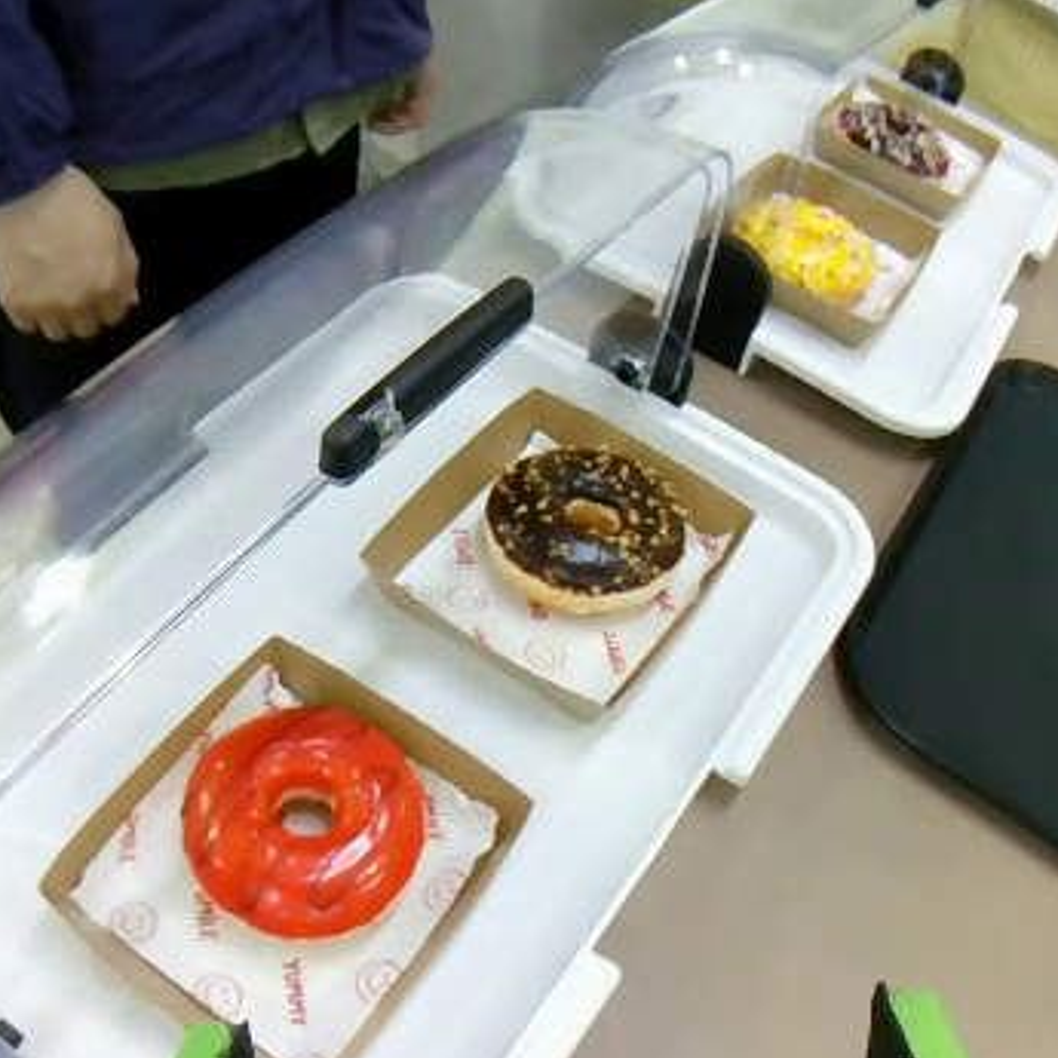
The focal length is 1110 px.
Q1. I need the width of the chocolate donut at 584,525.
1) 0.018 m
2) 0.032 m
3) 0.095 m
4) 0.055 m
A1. 3

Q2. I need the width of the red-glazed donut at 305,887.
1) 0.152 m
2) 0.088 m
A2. 2

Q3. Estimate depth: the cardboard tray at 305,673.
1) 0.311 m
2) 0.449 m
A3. 2

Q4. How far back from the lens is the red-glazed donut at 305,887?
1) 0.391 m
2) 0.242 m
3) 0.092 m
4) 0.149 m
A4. 1

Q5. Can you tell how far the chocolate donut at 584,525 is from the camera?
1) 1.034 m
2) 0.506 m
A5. 2

